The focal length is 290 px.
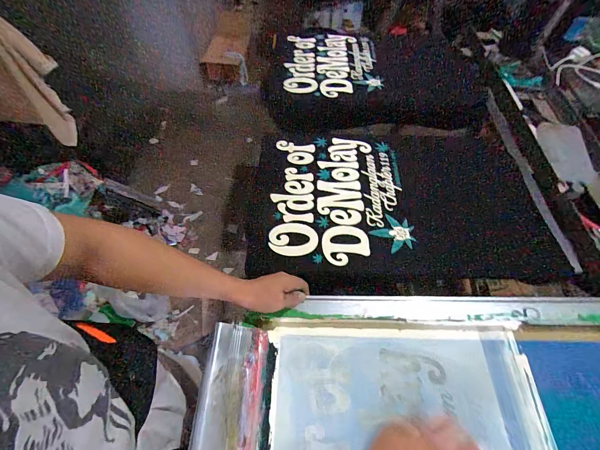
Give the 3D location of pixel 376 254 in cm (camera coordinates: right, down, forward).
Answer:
(16.2, 6.1, 62.0)

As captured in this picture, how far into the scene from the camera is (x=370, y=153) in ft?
2.556

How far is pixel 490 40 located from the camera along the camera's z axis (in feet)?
3.374

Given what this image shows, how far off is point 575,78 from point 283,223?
1185mm

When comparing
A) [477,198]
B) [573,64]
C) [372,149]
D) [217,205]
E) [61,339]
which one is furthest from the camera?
[573,64]

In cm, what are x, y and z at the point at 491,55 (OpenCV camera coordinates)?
(67.5, -59.9, 103.4)

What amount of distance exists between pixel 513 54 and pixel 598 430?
111.9 centimetres

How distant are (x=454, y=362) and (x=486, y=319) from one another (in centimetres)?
9.0

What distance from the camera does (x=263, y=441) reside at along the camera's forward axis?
423 mm

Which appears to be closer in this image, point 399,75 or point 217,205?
point 217,205

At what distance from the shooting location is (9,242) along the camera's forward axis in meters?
0.265

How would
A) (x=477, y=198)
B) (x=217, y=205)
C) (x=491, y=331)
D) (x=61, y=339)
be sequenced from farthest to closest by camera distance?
(x=477, y=198), (x=217, y=205), (x=491, y=331), (x=61, y=339)

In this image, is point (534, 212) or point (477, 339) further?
point (534, 212)

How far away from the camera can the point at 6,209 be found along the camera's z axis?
0.885 ft

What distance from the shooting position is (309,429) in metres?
0.449

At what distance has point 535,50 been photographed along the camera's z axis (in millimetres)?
1036

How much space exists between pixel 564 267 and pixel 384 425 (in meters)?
0.521

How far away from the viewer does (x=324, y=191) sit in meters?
0.706

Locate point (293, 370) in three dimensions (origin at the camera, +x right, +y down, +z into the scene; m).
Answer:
(-0.010, 0.245, 0.492)

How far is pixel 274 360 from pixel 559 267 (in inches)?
24.74

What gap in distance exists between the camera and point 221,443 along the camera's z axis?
0.399 m

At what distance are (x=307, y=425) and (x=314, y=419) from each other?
0.043 feet

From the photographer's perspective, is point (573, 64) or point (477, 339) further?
point (573, 64)
